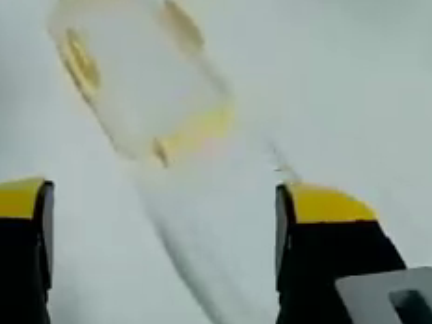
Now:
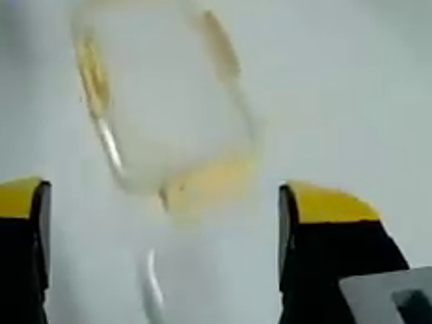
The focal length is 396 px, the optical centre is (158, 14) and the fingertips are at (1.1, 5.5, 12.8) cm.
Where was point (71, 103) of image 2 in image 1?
[63, 92]
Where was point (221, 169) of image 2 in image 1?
[204, 129]
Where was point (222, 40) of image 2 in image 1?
[184, 20]
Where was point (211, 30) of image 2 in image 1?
[173, 14]
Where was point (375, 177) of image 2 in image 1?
[347, 129]
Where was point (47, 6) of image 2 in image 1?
[24, 17]
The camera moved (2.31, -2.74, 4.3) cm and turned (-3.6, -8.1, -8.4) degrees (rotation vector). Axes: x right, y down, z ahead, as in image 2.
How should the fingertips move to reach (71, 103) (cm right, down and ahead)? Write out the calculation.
Same point in image 1: (63, 92)
Lens distortion: small
Corrected for the turn = (63, 92) rotated by (3.6, 8.1, 8.4) degrees = (113, 55)
Shift in y = 55 - 103 = -48 px
Pixels from centre = 55 - 14 = 41 px
Depth = (focal length × move down - pixels from centre × move ahead) / shift = (396 × (-2.74) - 41 × 4.3) / (-48) = (-1085.04 - 176.3) / (-48) = -1261.34 / (-48) = 26.3 cm
Right of the camera ≈ -6.0 cm
Down from the camera ≈ 6.2 cm
Offset = (right, down, depth) - fingertips = (-6.0, 6.2, 26.3) - (1.1, 5.5, 12.8) = (-7.1, 0.7, 13.5) cm
Is that point where the fingertips would close? no
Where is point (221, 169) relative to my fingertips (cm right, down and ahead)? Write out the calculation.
Same point in image 1: (204, 129)
Lens distortion: too large to triangulate
Estimated depth ≈ 24.4 cm
Right of the camera ≈ 4.2 cm
Down from the camera ≈ 10.3 cm
Offset = (right, down, depth) - fingertips = (4.2, 10.3, 24.4) - (1.1, 5.5, 12.8) = (3.1, 4.8, 11.6) cm
Is that point where the fingertips would close? no
